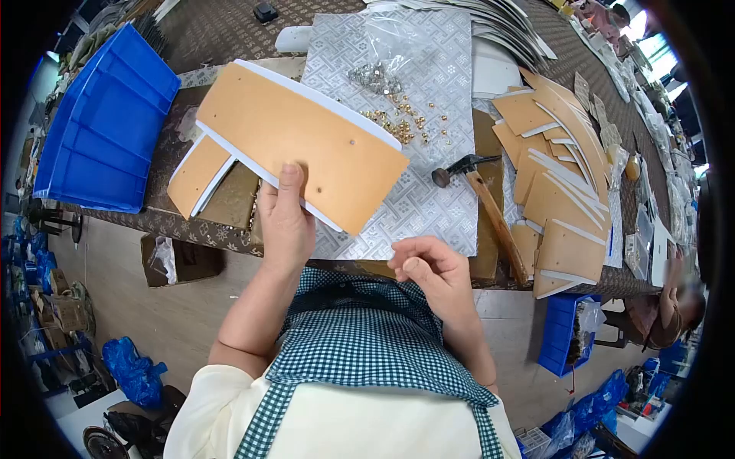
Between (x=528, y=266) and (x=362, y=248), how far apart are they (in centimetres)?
32.4

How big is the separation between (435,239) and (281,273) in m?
0.18

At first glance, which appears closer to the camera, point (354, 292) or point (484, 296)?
point (354, 292)

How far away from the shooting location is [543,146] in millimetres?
346

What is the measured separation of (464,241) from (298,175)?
0.888 ft

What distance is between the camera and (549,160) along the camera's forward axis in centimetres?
34.2

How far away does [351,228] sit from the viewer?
9.47 inches

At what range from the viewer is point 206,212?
352 millimetres

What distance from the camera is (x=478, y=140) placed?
1.199 feet

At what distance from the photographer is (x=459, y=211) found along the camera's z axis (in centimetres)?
35.1

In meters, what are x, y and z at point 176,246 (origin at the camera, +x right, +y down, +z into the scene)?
(-0.862, 0.084, 0.860)

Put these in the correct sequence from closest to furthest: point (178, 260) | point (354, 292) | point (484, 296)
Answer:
1. point (354, 292)
2. point (178, 260)
3. point (484, 296)

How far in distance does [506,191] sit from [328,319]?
14.88 inches

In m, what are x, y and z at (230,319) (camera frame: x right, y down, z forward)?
(-0.179, 0.126, 0.275)

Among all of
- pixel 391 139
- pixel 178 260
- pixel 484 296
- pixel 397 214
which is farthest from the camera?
pixel 484 296

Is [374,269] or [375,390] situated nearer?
[375,390]

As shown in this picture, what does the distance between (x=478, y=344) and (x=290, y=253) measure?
0.899 feet

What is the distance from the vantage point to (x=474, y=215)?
13.77 inches

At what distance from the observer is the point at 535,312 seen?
3.570 ft

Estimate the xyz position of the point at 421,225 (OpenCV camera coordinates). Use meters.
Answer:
(0.095, -0.006, 0.348)

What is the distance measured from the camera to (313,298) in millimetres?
468

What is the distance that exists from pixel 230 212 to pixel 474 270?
16.35 inches

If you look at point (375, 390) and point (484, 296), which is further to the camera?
point (484, 296)
